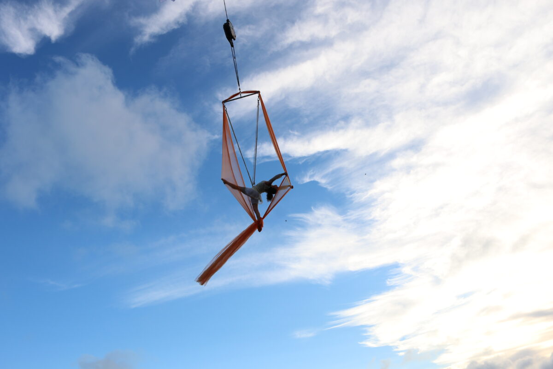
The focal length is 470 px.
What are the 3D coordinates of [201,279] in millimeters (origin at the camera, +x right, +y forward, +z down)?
(-1504, 9445, 1899)

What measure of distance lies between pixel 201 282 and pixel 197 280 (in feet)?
0.31

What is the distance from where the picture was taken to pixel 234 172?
9.98 meters

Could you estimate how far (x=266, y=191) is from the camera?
10297mm

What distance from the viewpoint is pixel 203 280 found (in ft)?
31.1

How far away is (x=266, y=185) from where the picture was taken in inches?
404

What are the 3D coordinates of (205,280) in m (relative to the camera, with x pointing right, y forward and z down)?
(-1.42, 9.52, 1.92)

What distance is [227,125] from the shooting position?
10.4 meters

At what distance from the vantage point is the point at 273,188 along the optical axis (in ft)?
33.5

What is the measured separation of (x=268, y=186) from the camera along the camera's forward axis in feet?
33.6

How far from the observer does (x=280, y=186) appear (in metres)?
10.2

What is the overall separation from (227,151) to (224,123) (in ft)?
2.19

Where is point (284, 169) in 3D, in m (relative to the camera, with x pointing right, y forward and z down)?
(0.18, 10.29, -0.32)

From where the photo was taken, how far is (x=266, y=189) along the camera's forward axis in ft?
33.7

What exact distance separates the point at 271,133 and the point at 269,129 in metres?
0.14
